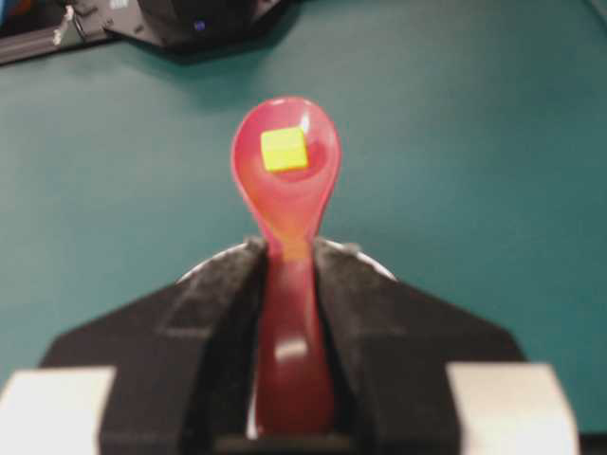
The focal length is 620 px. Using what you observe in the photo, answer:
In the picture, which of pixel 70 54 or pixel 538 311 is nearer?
pixel 538 311

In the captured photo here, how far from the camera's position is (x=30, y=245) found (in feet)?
1.546

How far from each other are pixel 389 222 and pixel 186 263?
147 mm

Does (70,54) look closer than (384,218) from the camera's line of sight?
No

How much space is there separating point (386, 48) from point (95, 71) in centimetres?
28.5

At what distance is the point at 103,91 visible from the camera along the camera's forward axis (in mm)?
586

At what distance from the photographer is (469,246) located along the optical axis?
0.415 m

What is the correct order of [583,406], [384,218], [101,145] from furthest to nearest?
[101,145] > [384,218] > [583,406]

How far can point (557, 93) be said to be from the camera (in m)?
0.501

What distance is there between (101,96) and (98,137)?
61 mm

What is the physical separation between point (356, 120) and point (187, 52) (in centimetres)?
19.9

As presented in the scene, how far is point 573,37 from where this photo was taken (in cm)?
54.4

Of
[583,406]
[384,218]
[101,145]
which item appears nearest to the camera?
[583,406]

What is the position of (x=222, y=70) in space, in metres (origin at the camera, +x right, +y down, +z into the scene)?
(-0.073, -0.157, 0.582)

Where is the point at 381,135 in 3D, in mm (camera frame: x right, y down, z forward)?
(66, -82, 497)

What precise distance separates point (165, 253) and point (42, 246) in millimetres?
101

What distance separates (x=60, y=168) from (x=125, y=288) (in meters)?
0.155

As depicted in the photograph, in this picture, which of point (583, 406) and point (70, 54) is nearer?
point (583, 406)

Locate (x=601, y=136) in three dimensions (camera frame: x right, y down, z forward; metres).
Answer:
(0.228, -0.075, 0.464)

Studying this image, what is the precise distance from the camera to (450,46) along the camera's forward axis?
1.831ft

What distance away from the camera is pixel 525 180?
0.446 metres

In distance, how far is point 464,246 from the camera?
1.365ft

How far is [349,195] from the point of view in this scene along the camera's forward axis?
46.0 centimetres
